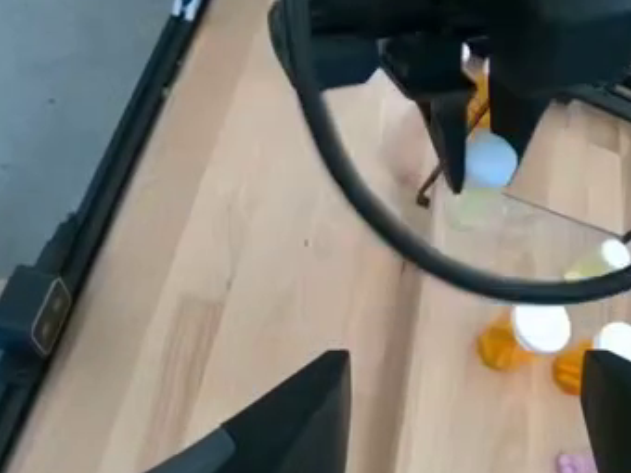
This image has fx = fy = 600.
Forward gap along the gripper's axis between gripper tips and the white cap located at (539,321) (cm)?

29.2cm

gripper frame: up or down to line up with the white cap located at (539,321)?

down

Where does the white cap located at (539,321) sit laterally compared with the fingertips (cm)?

right 8.8cm

